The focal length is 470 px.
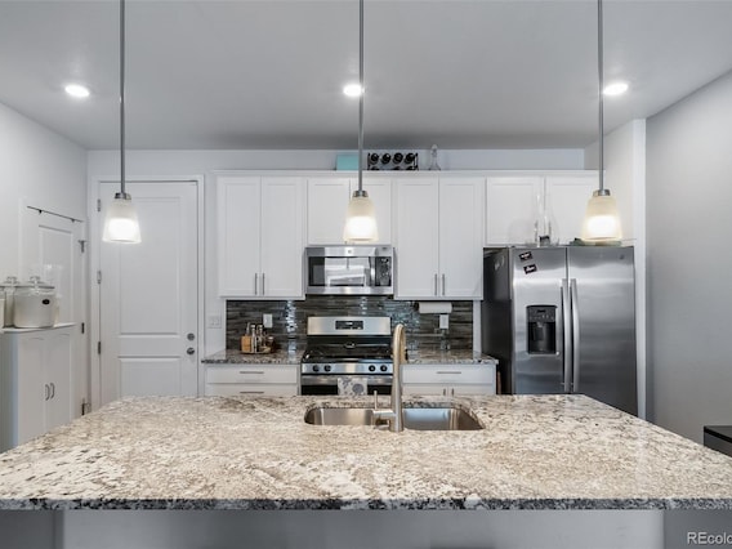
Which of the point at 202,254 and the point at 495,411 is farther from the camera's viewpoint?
the point at 202,254

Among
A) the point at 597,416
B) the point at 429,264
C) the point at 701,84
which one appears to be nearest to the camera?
the point at 597,416

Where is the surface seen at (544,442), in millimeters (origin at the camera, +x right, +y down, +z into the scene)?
(568, 535, 1495)

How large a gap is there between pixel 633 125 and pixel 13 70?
4.02 metres

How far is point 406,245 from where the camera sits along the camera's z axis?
12.4 feet

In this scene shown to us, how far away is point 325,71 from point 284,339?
2271mm

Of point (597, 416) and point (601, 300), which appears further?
point (601, 300)

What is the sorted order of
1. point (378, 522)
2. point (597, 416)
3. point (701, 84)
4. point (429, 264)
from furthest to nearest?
point (429, 264), point (701, 84), point (597, 416), point (378, 522)

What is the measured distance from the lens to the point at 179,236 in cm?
406

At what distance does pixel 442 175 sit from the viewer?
379cm

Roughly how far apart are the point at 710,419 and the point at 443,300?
193cm

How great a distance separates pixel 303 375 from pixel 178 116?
81.5 inches

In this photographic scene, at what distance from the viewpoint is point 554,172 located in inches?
149

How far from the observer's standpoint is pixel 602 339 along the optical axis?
3.25 metres

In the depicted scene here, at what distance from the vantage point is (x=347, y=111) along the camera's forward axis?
3213 millimetres

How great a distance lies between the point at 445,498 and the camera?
110cm

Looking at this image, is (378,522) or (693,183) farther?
(693,183)

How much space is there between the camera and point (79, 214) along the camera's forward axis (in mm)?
3934

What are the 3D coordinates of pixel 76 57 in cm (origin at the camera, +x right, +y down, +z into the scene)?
(-153, -115, 244)

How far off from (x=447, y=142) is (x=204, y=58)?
6.98 feet

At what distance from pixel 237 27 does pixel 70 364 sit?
8.29 ft

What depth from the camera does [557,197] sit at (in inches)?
149

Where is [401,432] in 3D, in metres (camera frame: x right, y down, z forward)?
(0.12, 0.54, 1.61)
